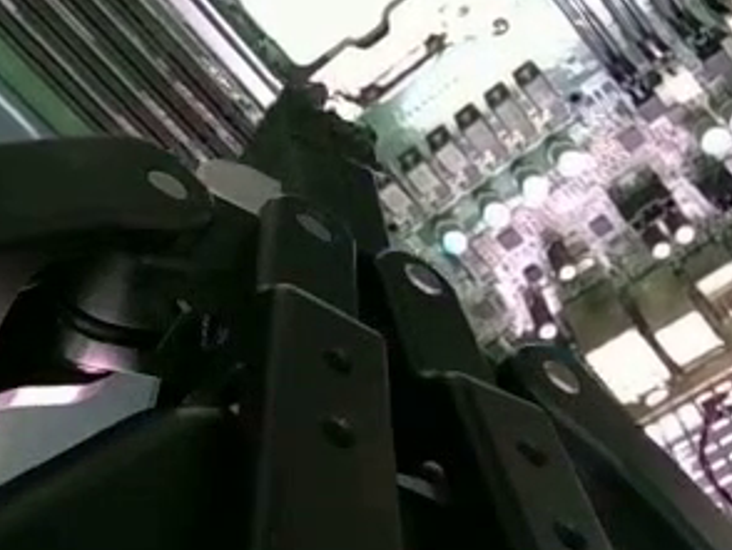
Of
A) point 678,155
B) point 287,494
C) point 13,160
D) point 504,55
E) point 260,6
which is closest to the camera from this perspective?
point 287,494

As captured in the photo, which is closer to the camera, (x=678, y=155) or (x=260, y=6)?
(x=260, y=6)

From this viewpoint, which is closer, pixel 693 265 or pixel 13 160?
pixel 13 160

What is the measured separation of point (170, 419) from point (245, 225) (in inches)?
1.57

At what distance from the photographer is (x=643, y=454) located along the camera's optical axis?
0.378ft

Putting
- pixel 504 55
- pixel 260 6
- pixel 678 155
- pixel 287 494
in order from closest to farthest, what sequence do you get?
1. pixel 287 494
2. pixel 260 6
3. pixel 504 55
4. pixel 678 155

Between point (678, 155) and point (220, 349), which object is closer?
point (220, 349)

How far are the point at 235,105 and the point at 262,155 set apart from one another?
142 millimetres

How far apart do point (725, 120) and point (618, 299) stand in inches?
2.41

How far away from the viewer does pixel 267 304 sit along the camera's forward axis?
0.096 meters

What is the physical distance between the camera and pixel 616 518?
10.8 centimetres

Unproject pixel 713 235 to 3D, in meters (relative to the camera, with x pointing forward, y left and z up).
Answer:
(0.317, -0.105, 0.013)

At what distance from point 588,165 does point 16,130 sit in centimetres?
16.9

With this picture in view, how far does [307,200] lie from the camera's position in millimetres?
130

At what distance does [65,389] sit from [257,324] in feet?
0.080

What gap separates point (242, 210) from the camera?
123 mm

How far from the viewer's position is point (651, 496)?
4.25 inches

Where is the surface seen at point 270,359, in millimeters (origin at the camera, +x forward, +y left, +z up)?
(87, 9, -7)

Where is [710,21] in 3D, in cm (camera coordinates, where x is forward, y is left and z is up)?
(27.9, -9.3, 6.9)

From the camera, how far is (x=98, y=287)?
10.4 centimetres

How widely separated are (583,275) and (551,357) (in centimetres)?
20.4

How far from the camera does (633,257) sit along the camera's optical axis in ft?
1.056

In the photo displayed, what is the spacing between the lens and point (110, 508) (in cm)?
7.3
